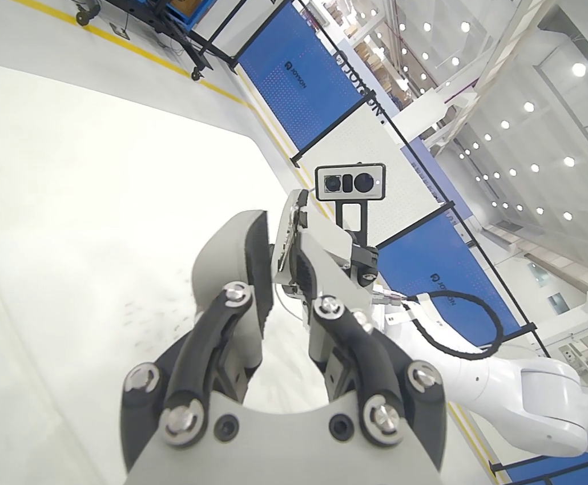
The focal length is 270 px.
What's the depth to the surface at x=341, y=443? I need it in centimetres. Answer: Approximately 5.8 cm.
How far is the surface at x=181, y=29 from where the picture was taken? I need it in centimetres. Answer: Roughly 224.4 cm from the viewpoint.
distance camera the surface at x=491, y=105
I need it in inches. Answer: 204.7 in, roughly.
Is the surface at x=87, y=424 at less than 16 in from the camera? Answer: yes
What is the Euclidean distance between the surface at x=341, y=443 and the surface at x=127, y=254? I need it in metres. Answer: Looks like 0.289 m.
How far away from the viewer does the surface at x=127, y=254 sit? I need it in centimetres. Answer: Close to 27.9 cm.
